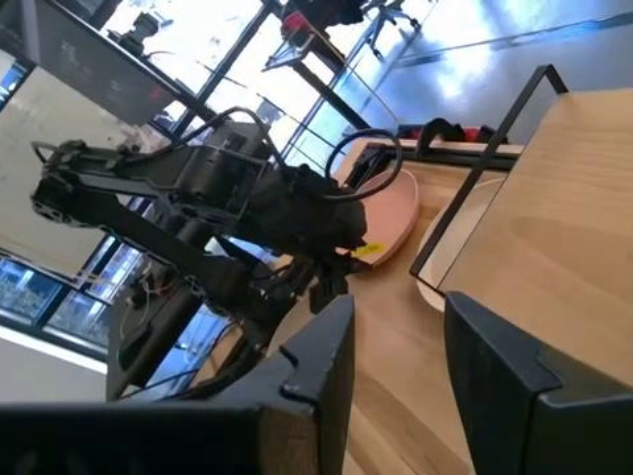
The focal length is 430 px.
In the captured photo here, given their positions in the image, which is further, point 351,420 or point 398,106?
point 398,106

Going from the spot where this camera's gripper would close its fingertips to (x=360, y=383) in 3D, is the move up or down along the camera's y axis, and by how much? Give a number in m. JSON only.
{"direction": "down", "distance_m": 0.173}

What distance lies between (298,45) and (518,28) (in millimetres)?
1275

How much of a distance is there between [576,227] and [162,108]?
1.158 meters

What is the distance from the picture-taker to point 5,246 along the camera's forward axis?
3.018 meters

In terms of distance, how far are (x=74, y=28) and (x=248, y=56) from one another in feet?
7.965

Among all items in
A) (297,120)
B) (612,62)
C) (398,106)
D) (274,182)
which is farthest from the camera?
(297,120)

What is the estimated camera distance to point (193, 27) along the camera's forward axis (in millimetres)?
3124

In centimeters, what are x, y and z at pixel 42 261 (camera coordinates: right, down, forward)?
(-187.0, 16.8, 311.7)

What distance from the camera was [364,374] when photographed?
0.561 m

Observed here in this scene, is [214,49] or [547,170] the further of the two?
[214,49]

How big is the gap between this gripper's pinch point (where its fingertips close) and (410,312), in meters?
0.468

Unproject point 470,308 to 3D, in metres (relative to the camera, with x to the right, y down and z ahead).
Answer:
(0.034, 0.015, 0.090)

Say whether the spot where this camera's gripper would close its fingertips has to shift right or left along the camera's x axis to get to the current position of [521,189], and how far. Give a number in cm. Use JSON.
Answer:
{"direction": "right", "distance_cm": 13.9}

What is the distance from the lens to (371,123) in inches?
126.19

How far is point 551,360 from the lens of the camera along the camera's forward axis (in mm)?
66

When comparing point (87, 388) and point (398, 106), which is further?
point (87, 388)

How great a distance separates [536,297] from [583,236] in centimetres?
5.0

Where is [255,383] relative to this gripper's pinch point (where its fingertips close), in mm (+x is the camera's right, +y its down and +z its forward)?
(-30, 2, -45)

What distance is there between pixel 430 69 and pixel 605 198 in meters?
2.997

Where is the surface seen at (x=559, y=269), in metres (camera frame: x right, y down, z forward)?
(0.156, 0.021, 0.259)

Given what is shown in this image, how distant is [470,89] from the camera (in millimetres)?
2414

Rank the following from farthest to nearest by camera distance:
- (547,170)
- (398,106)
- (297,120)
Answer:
(297,120)
(398,106)
(547,170)

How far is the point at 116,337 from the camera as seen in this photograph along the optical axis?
128.6 centimetres

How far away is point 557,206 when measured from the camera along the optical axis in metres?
0.286

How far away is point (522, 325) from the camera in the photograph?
260 mm

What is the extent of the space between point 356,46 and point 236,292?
132.69 inches
